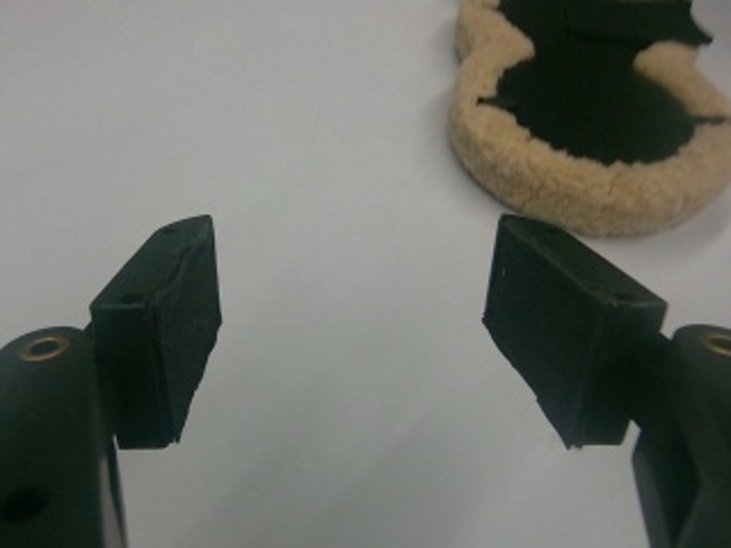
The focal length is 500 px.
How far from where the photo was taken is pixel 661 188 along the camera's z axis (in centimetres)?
20.9

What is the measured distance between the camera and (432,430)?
0.17m

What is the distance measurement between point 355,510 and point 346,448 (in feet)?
0.06

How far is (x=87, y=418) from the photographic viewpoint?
58mm

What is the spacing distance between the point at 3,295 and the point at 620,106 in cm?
28.4

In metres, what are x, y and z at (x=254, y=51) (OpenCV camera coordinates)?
(-0.070, -0.140, 0.304)

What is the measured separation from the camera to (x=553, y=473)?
0.16m

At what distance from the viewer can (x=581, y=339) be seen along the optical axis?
0.08 meters

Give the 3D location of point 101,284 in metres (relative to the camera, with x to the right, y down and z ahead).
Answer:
(-0.107, 0.004, 0.191)

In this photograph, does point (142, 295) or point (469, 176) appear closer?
point (142, 295)

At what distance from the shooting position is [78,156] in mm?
235

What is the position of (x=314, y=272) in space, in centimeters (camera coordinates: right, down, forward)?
(-2.2, 0.0, 20.4)

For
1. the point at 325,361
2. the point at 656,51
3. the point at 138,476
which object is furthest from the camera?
the point at 656,51

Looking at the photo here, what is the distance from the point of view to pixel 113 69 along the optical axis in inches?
11.12

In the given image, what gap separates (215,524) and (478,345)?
0.11 m

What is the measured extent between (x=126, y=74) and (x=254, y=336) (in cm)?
19.9

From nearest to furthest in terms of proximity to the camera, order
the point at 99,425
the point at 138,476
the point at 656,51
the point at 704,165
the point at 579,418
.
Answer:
the point at 99,425, the point at 579,418, the point at 138,476, the point at 704,165, the point at 656,51

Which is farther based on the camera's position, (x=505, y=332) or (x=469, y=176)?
(x=469, y=176)

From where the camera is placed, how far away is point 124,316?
0.07m

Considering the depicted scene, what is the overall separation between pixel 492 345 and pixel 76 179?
7.99 inches

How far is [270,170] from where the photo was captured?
0.24 meters

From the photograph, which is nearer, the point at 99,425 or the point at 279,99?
the point at 99,425

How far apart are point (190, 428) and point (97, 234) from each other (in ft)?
0.33
